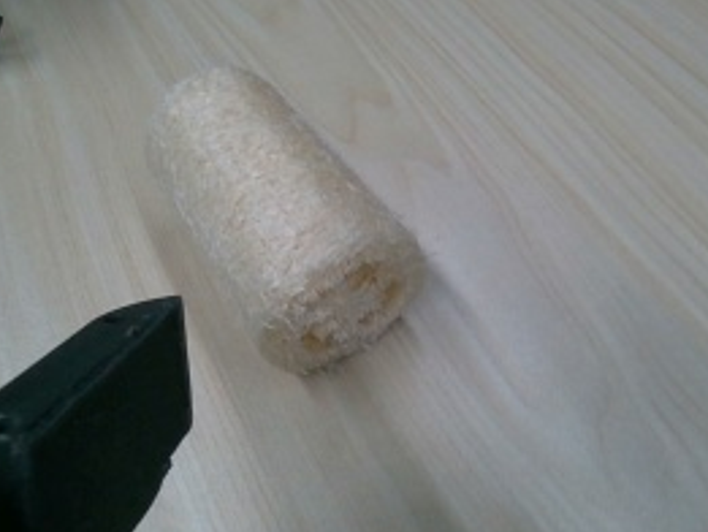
Prompt: How far off is the spot at (332, 80) from whoever took this picture, in millimetres?
Response: around 235 millimetres

Prompt: Estimate how far from the lens the loofah at (280, 229) is. [millimetres]
Response: around 138 millimetres

Prompt: Is the spot at (23, 101) in front of the spot at (701, 128), as seen from the camera?
Response: no

